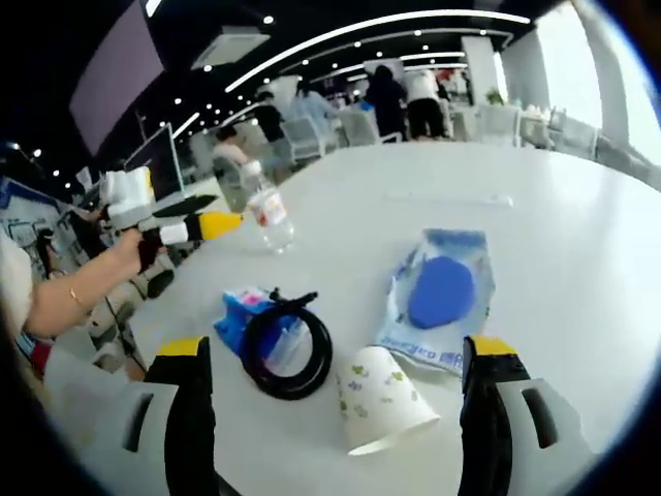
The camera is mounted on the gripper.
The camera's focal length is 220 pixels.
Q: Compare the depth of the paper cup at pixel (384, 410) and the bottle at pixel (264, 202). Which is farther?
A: The bottle
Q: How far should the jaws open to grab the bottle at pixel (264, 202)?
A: Roughly 0.054 m
